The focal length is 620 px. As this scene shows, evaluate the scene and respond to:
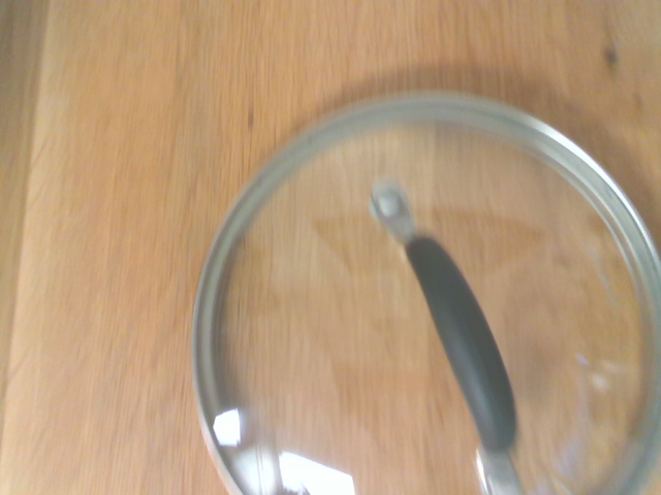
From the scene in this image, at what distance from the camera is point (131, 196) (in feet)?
0.768

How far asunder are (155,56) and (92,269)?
84 mm

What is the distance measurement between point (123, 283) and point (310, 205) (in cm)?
7.4

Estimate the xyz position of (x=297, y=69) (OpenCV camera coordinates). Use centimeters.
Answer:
(-1.3, -6.6, 23.9)

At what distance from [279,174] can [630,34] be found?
0.478 feet

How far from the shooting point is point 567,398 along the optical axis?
23.1 cm

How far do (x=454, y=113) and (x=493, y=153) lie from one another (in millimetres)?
21

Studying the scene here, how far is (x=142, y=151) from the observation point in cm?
23.5

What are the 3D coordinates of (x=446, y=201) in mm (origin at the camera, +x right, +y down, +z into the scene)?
(43, -15, 236)

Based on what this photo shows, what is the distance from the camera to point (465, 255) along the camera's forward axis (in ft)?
0.770

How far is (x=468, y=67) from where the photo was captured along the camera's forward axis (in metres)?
0.239

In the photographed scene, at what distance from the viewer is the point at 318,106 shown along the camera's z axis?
0.780 ft

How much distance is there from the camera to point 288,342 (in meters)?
0.232

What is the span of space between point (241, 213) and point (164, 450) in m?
0.090

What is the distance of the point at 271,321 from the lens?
0.233m

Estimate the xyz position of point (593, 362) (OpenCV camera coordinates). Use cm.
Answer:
(9.6, 4.4, 23.2)

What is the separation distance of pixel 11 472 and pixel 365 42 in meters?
0.204

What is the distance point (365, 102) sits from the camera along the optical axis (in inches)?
9.36
